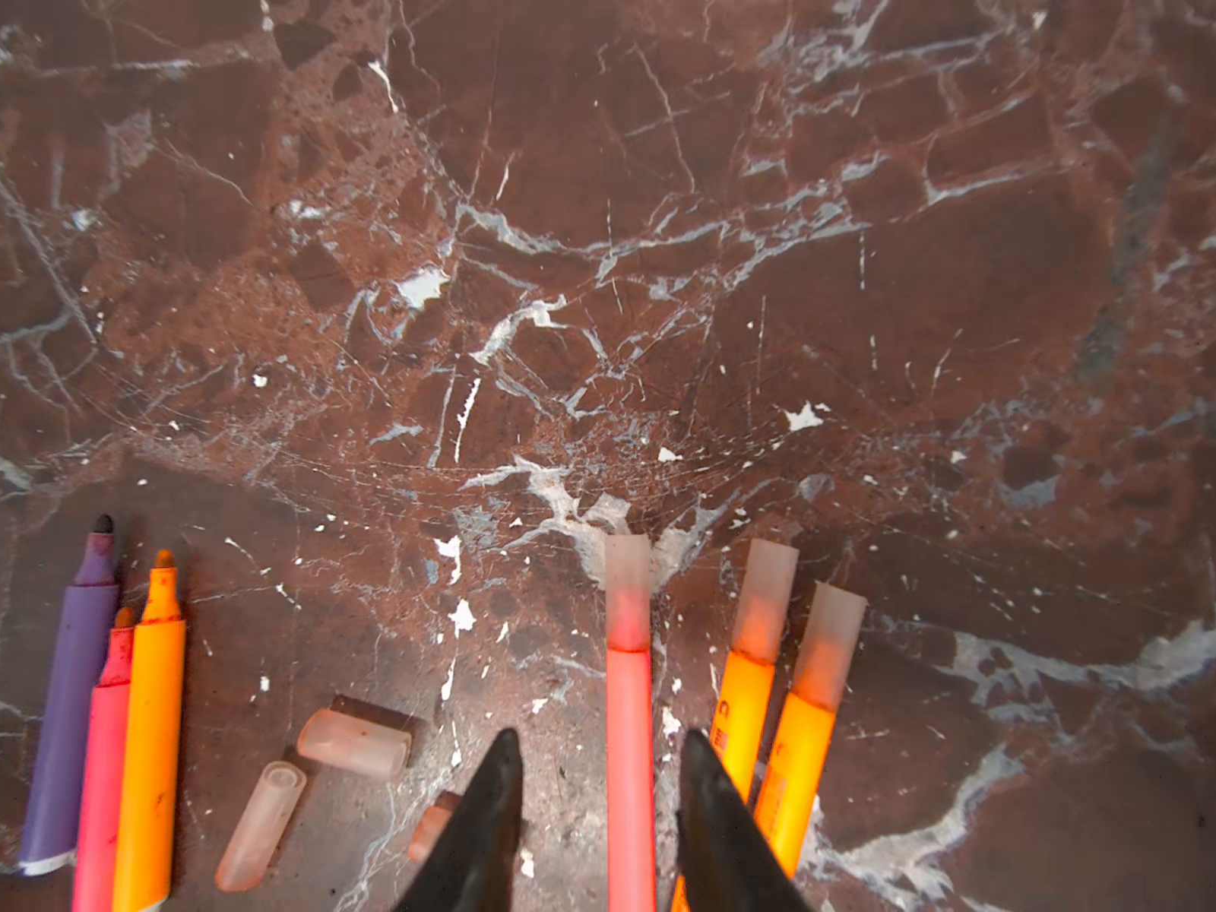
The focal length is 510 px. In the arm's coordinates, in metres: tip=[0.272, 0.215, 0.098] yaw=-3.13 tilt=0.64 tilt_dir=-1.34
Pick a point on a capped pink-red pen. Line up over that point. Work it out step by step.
Capped pink-red pen: pixel (628, 751)
Spot straight below the gripper: (625, 661)
Error right in the image ≈ 0.001 m
Error up in the image ≈ -0.026 m
Image right, in the arm's axes = (cos(yaw), sin(yaw)) = (cos(-3.13), sin(-3.13)) = (-1.000, -0.012)
Image up, in the arm's axes = (-sin(yaw), cos(yaw)) = (0.012, -1.000)
Move = error right × image right + error up × image up = 0.001 × (-1.000, -0.012) + (-0.026) × (0.012, -1.000) = (-0.001, 0.026) m
Target = tip + move = (0.272, 0.215) + (-0.001, 0.026) = (0.271, 0.241) m
Distance to move = √((-0.001)² + 0.026²) = 0.026 m
Lined up already (within 0.02 m)? 0.026 ≥ 0.02, so no
